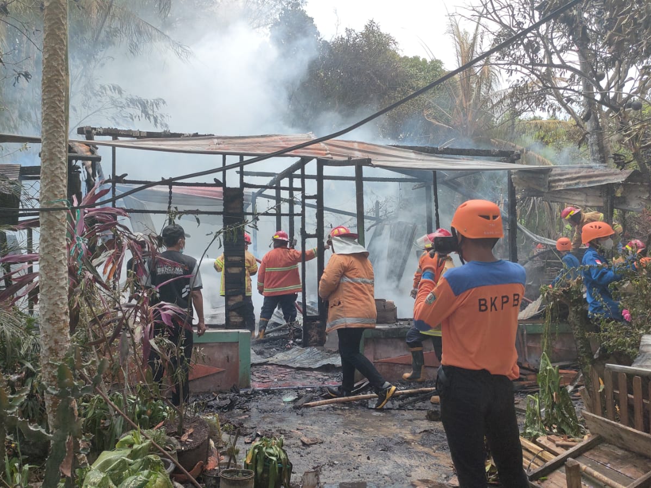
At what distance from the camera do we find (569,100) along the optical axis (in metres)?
9.21

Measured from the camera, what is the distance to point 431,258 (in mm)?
6483

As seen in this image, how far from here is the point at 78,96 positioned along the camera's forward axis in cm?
2292

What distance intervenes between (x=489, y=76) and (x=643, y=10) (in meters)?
13.7

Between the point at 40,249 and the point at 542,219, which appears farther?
the point at 542,219

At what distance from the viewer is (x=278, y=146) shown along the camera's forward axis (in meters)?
8.34

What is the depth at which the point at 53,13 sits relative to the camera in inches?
110

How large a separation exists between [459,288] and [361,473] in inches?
81.5

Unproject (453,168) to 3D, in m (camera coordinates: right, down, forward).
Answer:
(2.00, -1.19, 8.69)

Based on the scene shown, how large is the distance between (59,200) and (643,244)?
7724mm

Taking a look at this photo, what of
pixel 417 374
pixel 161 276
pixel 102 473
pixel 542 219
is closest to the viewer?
pixel 102 473

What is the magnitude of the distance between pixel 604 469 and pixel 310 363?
5003mm

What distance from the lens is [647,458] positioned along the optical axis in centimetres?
341

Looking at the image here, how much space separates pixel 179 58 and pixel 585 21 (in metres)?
19.2

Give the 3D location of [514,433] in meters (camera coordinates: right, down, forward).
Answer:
(1.05, 1.05, 3.07)

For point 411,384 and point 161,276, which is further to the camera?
point 411,384

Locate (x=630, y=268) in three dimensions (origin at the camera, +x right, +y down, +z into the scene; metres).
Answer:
(2.79, 0.23, 5.06)

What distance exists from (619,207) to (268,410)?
240 inches

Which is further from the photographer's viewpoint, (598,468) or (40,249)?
(598,468)

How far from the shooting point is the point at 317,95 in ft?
72.5

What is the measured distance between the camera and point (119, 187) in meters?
13.0

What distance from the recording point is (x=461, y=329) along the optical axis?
315 centimetres

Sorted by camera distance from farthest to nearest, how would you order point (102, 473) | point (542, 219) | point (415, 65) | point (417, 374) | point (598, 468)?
point (415, 65), point (542, 219), point (417, 374), point (598, 468), point (102, 473)
